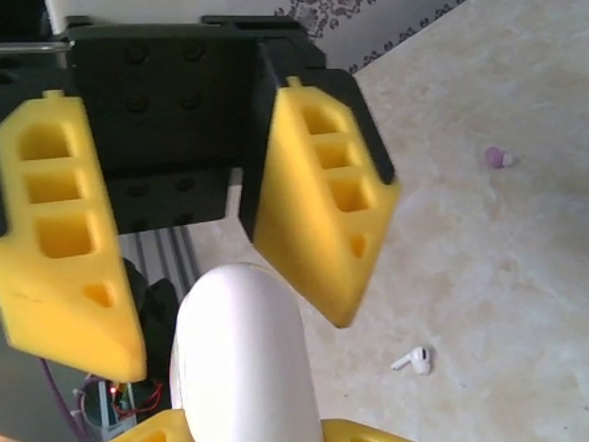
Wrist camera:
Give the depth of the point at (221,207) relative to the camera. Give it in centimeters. Somewhere near 17.6 cm.
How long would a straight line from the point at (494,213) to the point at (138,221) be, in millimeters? Close to 394 mm.
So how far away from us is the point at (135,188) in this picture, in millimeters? Looks like 159 mm.
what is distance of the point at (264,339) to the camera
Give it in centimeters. Approximately 8.5 cm.
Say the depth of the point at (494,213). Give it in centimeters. Somewhere near 48.5 cm.
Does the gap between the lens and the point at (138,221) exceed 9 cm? Yes.
